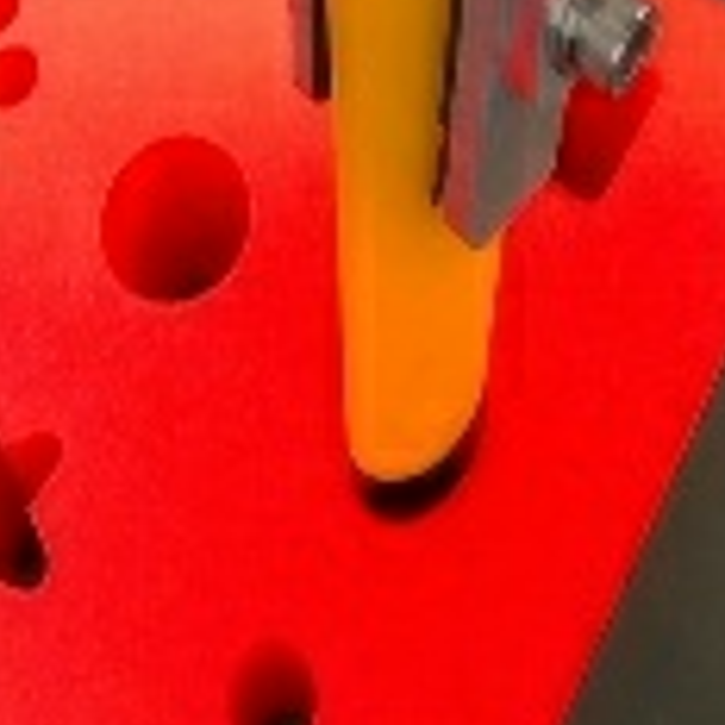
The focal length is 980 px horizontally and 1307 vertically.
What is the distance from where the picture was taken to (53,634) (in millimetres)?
195

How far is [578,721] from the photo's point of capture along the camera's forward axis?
23.5cm

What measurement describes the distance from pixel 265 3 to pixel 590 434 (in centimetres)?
11.8

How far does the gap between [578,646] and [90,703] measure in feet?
0.311

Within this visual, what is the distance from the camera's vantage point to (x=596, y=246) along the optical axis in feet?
0.738

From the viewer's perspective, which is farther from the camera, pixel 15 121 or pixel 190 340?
pixel 15 121

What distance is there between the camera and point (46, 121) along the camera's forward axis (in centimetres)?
24.0

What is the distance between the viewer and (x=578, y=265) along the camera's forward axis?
22.3 cm

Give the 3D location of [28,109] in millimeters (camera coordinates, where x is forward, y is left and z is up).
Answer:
(241, 83, 47)

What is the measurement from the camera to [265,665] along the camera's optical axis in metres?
0.199

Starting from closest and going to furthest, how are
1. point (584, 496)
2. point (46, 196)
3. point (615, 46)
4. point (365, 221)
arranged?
point (615, 46) < point (365, 221) < point (584, 496) < point (46, 196)

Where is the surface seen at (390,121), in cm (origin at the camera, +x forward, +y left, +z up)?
(13.2, -0.4, 2.5)

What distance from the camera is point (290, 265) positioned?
0.224 meters

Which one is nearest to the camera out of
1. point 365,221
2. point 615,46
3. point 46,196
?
point 615,46

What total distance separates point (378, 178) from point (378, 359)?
1.43 inches

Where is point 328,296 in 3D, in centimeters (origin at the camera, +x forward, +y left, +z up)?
(21.7, 0.8, 1.1)

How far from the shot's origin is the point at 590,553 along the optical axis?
20.0 cm

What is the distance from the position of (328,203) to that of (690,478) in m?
0.110

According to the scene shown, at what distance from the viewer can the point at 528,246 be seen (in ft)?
0.738

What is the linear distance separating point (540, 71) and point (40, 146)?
0.523 ft

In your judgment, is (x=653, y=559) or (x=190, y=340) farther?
(x=653, y=559)

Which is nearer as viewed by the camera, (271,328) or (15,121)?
(271,328)

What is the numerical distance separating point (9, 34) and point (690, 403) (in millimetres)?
180
